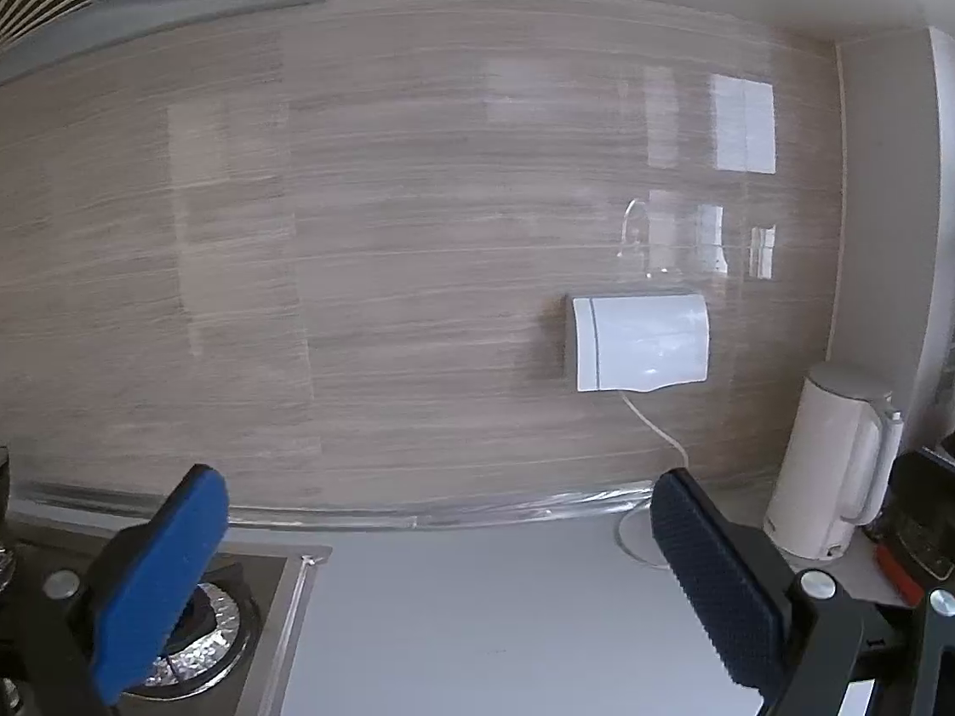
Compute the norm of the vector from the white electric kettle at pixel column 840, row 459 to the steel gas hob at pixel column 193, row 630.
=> Roughly 782 millimeters.
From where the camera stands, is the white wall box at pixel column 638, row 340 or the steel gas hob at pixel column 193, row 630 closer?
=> Pretty sure it's the steel gas hob.
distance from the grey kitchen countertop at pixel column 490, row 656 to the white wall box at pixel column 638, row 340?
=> Around 410 millimeters, point to point.
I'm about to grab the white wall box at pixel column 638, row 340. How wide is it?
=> roughly 124 millimeters
